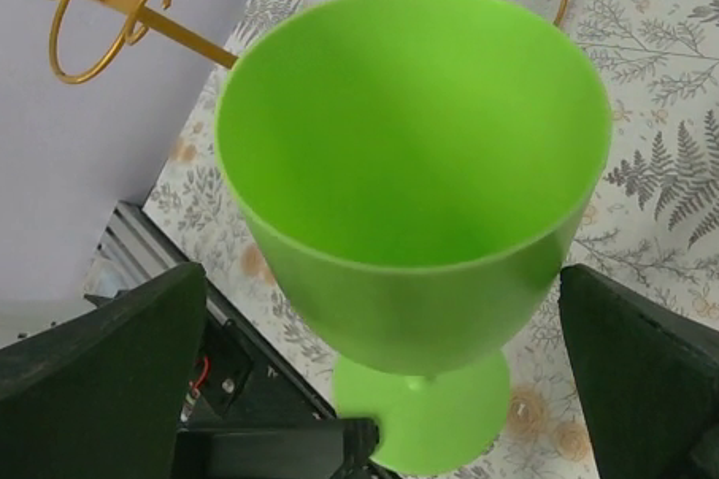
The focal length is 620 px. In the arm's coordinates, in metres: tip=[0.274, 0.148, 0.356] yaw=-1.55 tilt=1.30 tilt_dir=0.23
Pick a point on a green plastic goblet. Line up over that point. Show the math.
Green plastic goblet: at (413, 134)
Going straight down, the gripper lands at: (382, 270)
Gap right in the picture ≈ -0.004 m
Gap up in the picture ≈ 0.046 m
Picture right, in the arm's axes = (cos(yaw), sin(yaw)) = (cos(-1.55), sin(-1.55)) = (0.021, -1.000)
Picture up, in the arm's axes = (-sin(yaw), cos(yaw)) = (1.000, 0.021)
Move = gap right × picture right + gap up × picture up = -0.004 × (0.021, -1.000) + 0.046 × (1.000, 0.021) = (0.046, 0.005) m
Target = tip + move = (0.274, 0.148) + (0.046, 0.005) = (0.320, 0.153) m
Distance to move = √(0.046² + 0.005²) = 0.046 m
Already lined up (within 0.02 m)? 0.046 ≥ 0.02, so no
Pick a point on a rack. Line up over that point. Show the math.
Rack: at (130, 3)
Going straight down, the gripper lands at: (382, 270)
Gap right in the picture ≈ -0.175 m
Gap up in the picture ≈ 0.169 m
Picture right, in the arm's axes = (cos(yaw), sin(yaw)) = (cos(-1.55), sin(-1.55)) = (0.021, -1.000)
Picture up, in the arm's axes = (-sin(yaw), cos(yaw)) = (1.000, 0.021)
Move = gap right × picture right + gap up × picture up = -0.175 × (0.021, -1.000) + 0.169 × (1.000, 0.021) = (0.165, 0.179) m
Target = tip + move = (0.274, 0.148) + (0.165, 0.179) = (0.439, 0.327) m
Distance to move = √(0.165² + 0.179²) = 0.243 m
Already lined up (within 0.02 m)? 0.243 ≥ 0.02, so no
